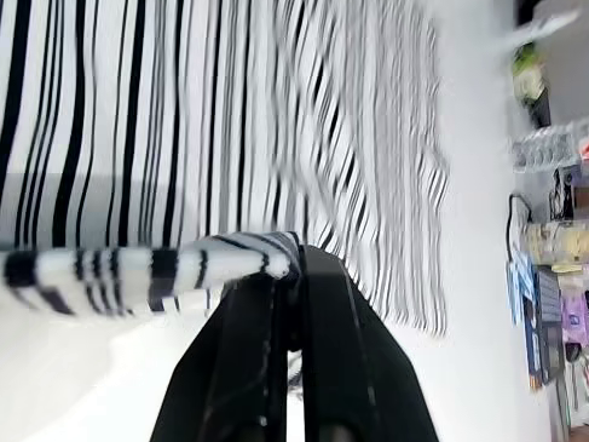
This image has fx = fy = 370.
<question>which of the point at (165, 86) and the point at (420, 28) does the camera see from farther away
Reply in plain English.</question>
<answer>Probably the point at (420, 28).</answer>
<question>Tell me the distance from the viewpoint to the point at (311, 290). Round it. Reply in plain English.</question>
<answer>Depth: 7 centimeters.</answer>
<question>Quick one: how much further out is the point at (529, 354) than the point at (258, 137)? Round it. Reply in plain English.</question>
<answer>Just about 36 centimeters.</answer>
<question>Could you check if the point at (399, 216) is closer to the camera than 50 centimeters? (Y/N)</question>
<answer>Y</answer>
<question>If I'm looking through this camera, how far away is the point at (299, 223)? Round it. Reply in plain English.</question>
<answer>Estimated at 19 centimeters.</answer>
